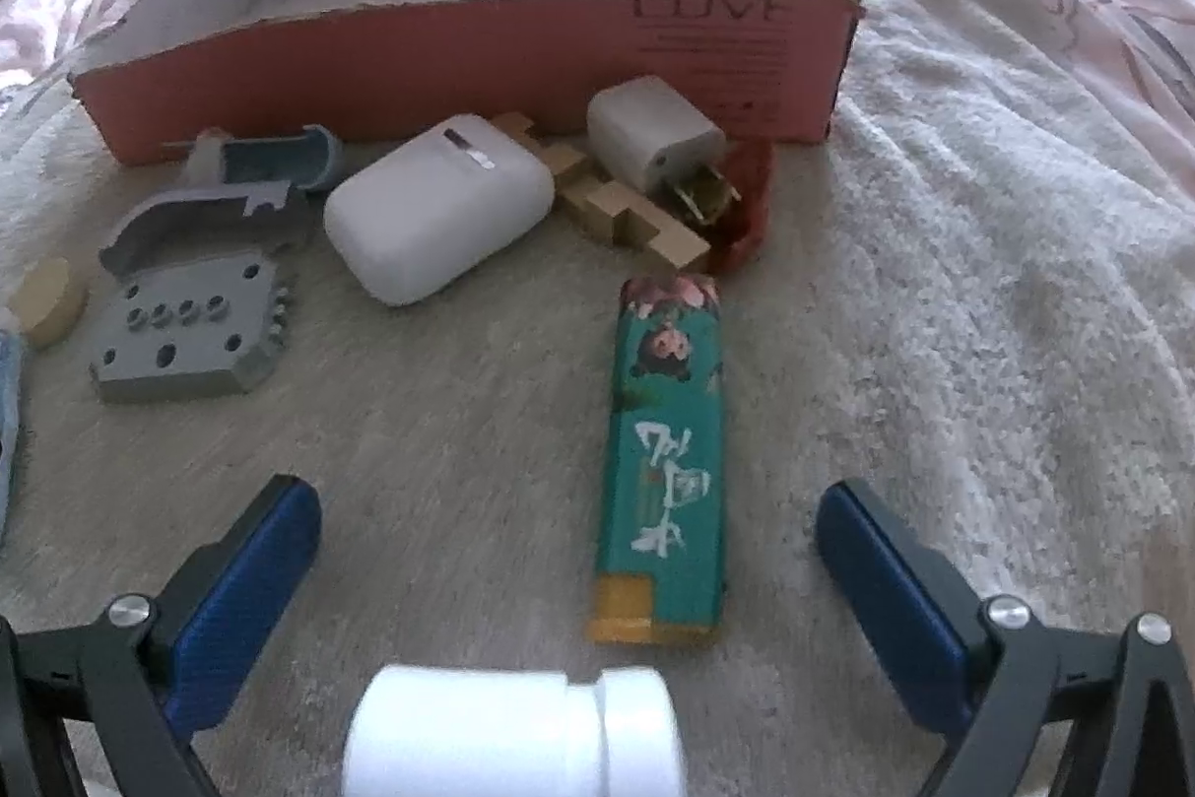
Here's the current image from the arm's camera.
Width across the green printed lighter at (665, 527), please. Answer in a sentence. I'd put it at 22 mm.
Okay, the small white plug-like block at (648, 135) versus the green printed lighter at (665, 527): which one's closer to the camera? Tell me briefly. Going with the green printed lighter.
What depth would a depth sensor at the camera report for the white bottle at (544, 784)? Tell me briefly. Close to 58 mm.
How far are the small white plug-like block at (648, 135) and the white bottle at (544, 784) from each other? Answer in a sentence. The distance is about 135 mm.
